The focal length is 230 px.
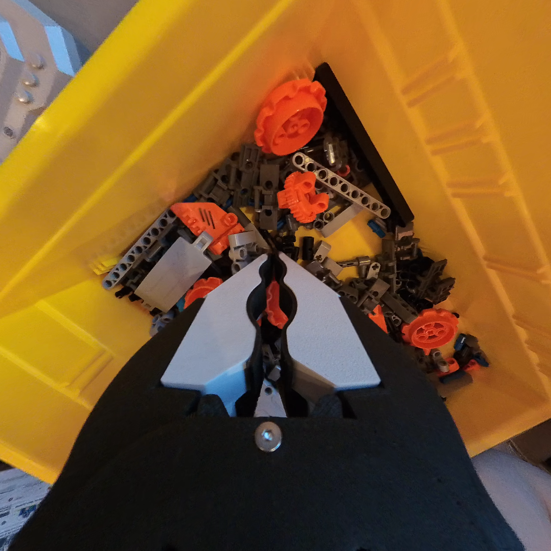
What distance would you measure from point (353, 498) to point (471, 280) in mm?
154

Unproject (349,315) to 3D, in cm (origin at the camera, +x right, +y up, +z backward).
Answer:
(2.8, -1.5, -8.7)

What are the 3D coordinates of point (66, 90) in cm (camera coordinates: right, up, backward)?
(-4.5, 4.0, -5.0)

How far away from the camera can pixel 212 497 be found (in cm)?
4.2

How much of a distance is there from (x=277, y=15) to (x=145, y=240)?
0.420 ft

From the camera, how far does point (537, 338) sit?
13.2 cm

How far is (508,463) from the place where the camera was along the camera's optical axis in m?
0.22

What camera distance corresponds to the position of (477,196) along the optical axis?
101 millimetres

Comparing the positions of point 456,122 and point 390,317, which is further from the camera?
point 390,317

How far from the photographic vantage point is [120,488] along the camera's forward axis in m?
0.04

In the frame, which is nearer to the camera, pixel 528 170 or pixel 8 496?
pixel 528 170

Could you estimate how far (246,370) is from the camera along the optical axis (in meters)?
0.07

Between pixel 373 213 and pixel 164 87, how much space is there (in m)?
0.12

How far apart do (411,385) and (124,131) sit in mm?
107

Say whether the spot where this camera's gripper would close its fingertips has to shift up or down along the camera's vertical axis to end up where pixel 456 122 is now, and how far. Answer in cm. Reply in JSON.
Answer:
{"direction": "up", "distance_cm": 4.2}

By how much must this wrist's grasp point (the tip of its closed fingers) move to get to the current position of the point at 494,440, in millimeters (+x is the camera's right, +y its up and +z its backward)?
(164, -137, -20)

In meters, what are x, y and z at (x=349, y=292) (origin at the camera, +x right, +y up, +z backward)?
(0.052, -0.012, -0.162)

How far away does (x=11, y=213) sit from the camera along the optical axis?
6.2 cm

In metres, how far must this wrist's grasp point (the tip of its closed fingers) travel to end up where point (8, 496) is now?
1.22

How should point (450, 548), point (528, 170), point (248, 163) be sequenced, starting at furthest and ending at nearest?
point (248, 163)
point (528, 170)
point (450, 548)

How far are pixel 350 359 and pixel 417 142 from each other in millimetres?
103

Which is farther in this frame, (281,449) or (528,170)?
(528,170)

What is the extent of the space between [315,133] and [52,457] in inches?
7.48

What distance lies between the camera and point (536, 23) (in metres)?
0.06

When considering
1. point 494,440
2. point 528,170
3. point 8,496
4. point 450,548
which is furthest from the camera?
point 8,496

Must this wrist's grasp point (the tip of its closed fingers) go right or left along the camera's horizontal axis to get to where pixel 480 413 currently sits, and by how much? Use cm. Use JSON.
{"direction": "right", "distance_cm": 16.3}

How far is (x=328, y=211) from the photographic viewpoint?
150 millimetres
